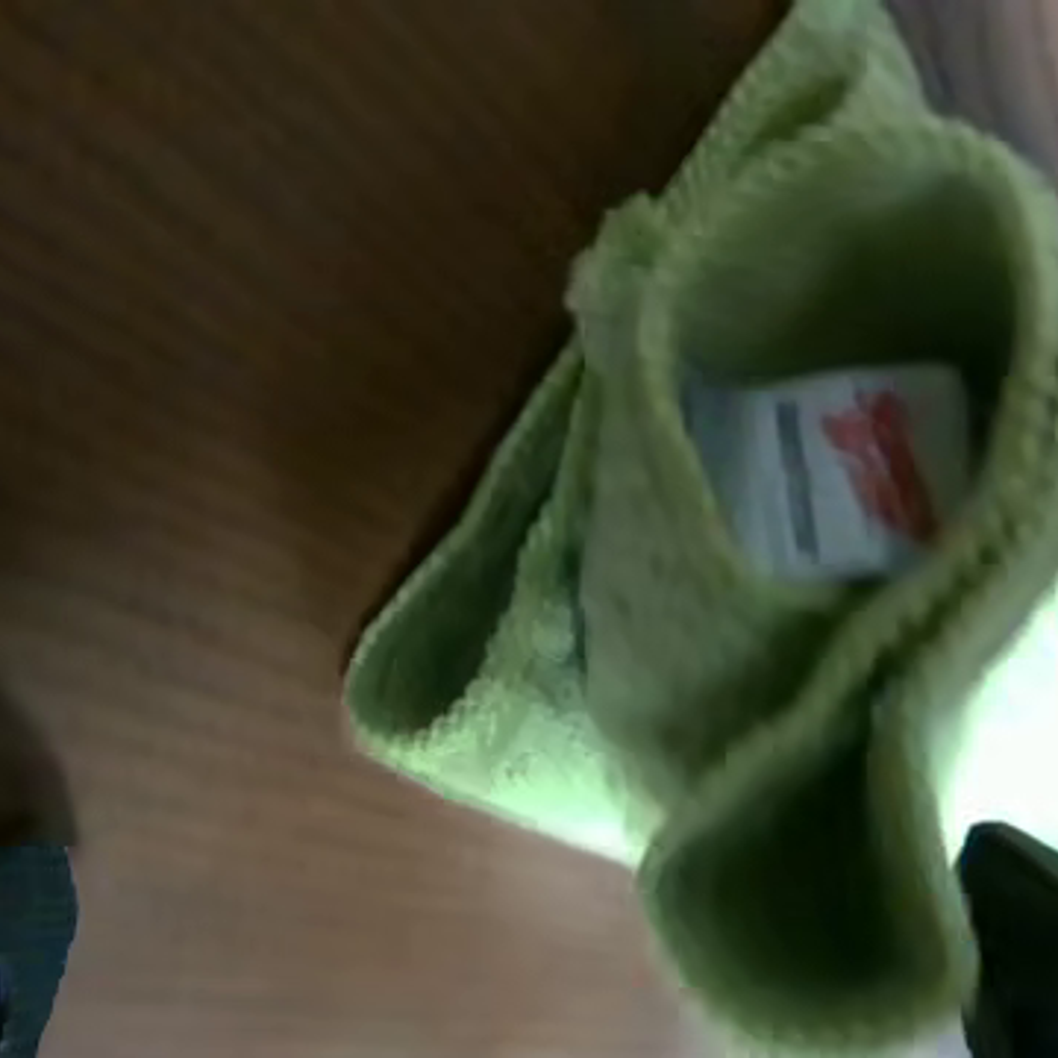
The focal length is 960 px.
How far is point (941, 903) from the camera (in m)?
0.078
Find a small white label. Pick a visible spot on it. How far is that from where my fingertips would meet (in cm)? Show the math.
Where the fingertips would meet: pixel (487, 869), depth ≈ 9.5 cm
Small white label: pixel (833, 451), depth ≈ 9.2 cm
Forward = object depth - fingertip depth = 9.2 - 9.5 = -0.3 cm
Right of the fingertips ≈ 3.3 cm
Down from the fingertips ≈ -4.1 cm
Distance = √(forward² + right² + down²) = √((-0.3)² + 3.3² + (-4.1)²) = 5.3 cm
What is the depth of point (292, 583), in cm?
10.9
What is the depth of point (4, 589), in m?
0.089
